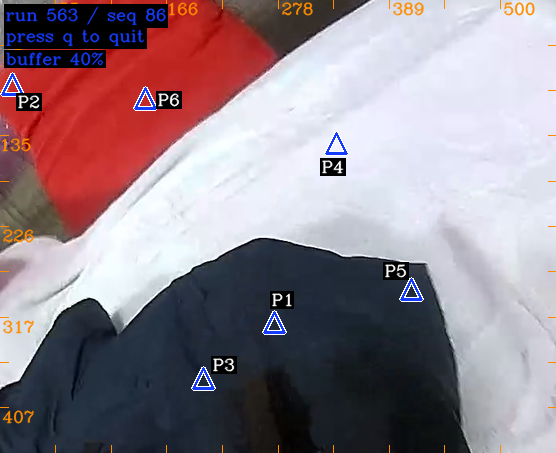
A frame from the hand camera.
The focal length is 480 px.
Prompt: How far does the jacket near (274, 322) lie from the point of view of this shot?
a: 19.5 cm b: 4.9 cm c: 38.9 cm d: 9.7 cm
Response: a

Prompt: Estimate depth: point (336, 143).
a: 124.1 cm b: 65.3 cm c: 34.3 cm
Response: c

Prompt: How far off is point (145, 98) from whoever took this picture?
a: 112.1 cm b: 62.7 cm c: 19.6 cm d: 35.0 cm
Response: b

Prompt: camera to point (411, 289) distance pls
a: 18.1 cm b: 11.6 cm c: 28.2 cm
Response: a

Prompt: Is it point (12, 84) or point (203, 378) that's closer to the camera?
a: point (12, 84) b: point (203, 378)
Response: b

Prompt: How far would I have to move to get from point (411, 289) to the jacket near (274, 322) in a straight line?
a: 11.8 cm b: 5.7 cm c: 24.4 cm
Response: b

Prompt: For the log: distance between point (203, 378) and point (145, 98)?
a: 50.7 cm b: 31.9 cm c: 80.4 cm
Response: a

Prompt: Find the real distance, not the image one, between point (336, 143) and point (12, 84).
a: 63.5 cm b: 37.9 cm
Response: a

